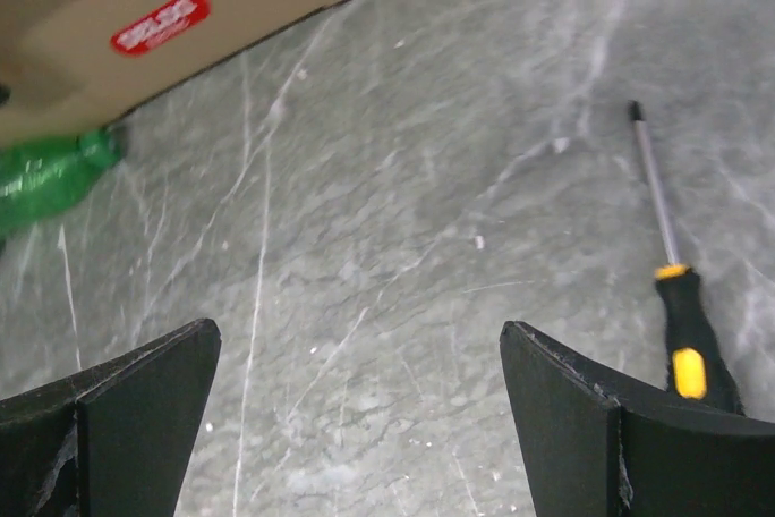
Input: Am I, at my fingertips, closer than 700 mm to the green bottle at [37, 178]?
Output: yep
Input: How far ahead along the tool axis is the yellow-and-black screwdriver at [700, 382] from the TCP? Use a full sentence.
Output: Along where the gripper points, the separation between its tips and the yellow-and-black screwdriver at [700, 382] is 24 mm.
Input: Side offset from my fingertips to the yellow-and-black screwdriver at [700, 382]? Use a full sentence.
Output: Compared with the fingertips, the yellow-and-black screwdriver at [700, 382] sits off to the side by 155 mm to the right.
